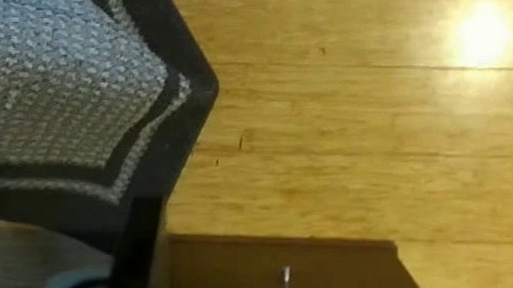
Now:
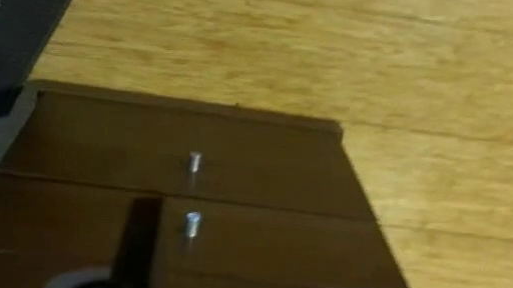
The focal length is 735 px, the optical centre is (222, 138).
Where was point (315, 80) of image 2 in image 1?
[369, 210]
